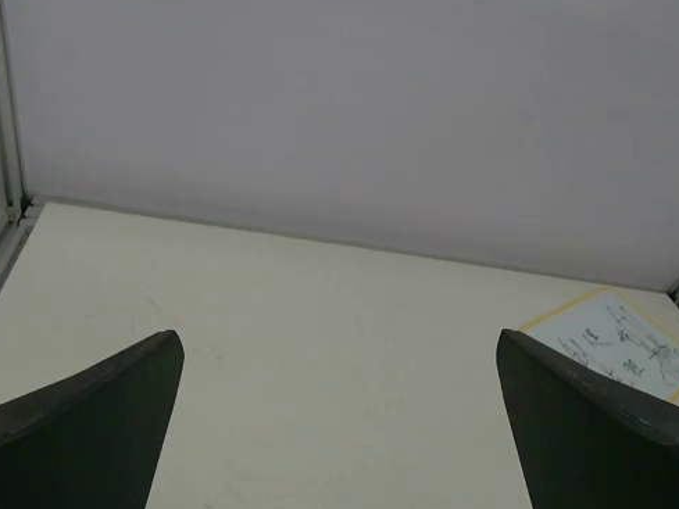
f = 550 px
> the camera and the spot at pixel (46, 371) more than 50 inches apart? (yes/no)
no
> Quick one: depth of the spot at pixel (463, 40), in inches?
approximately 28.3 inches
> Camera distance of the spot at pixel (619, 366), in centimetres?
approximately 82.4 centimetres
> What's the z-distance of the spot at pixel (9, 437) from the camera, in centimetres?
approximately 7.5 centimetres
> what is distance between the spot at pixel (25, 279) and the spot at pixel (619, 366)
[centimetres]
approximately 84.6 centimetres
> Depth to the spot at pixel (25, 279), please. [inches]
approximately 26.4 inches
